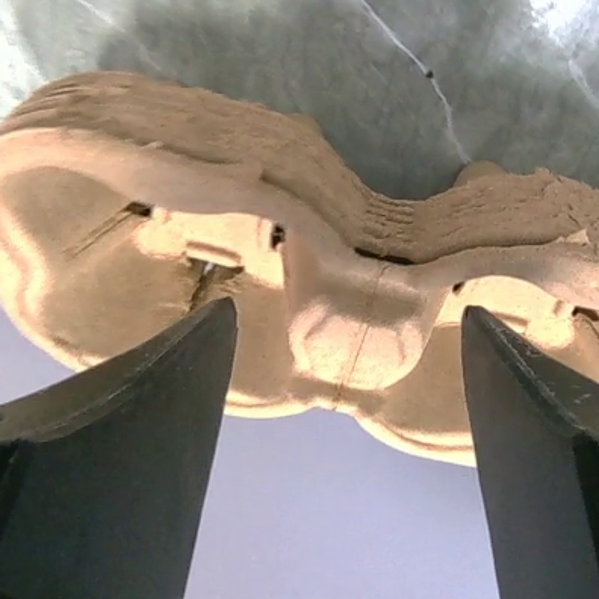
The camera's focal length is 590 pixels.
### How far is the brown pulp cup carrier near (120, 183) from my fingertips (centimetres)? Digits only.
6.3

